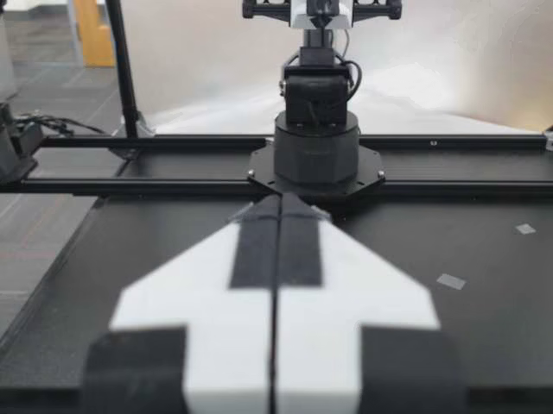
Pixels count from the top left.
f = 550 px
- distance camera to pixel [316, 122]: 739 mm.
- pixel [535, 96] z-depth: 992 mm.
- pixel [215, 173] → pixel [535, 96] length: 595 mm.
